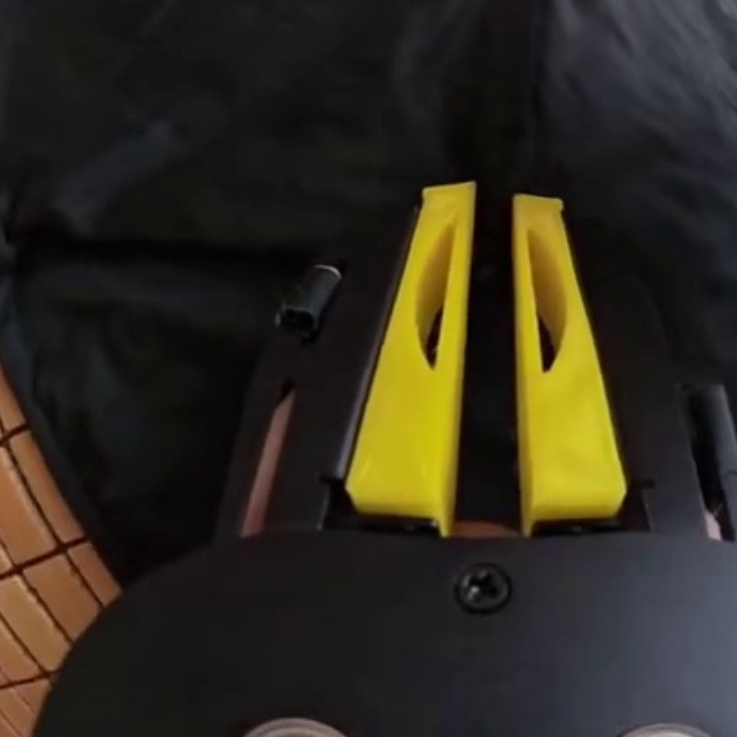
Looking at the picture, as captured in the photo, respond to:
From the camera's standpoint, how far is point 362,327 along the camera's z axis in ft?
0.294

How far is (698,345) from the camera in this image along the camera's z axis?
17.6cm

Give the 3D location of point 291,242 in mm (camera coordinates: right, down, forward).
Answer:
(-26, -39, 163)

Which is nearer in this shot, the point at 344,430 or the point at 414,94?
the point at 344,430

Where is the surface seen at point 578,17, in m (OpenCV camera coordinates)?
(0.089, -0.152, 0.172)

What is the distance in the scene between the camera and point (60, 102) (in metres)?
0.161

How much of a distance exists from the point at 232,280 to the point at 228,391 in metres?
0.035

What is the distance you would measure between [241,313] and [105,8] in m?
0.138

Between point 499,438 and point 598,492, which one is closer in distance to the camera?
point 598,492

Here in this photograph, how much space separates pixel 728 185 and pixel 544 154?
9.0 centimetres

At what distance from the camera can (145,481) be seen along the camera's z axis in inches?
6.65

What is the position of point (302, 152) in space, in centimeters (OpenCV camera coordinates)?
(-2.5, -7.1, 16.3)

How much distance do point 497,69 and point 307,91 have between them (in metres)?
0.075

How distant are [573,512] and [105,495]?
0.157 m

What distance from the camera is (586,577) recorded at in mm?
54

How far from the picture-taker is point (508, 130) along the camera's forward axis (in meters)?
0.168

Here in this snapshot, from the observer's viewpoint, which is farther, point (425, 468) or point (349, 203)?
point (349, 203)

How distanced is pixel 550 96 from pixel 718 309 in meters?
0.114

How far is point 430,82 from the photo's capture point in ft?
0.549

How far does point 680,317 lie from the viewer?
174 mm

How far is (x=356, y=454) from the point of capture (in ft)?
0.251
